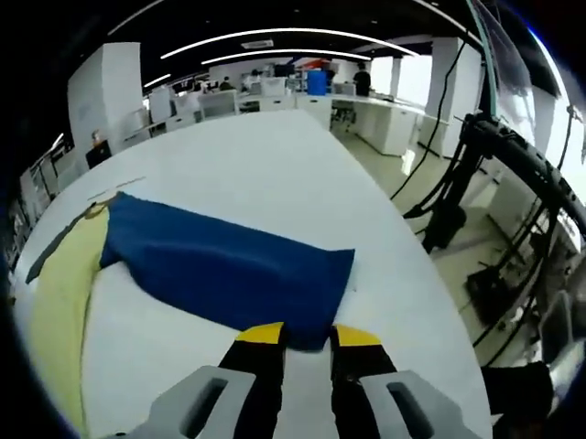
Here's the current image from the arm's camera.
Tell me if the spot at pixel (260,101) is beyond 400 centimeters from the camera. Reply YES or NO. Answer: NO
How much distance lies between the spot at pixel (281,189) and the spot at pixel (292,323), point to point in cm? Answer: 17.3
which is deeper the spot at pixel (292,323) or the spot at pixel (407,204) Answer: spot at pixel (407,204)
Which of the spot at pixel (205,169) and the spot at pixel (378,310) is at the greater distance from the camera? Answer: spot at pixel (205,169)
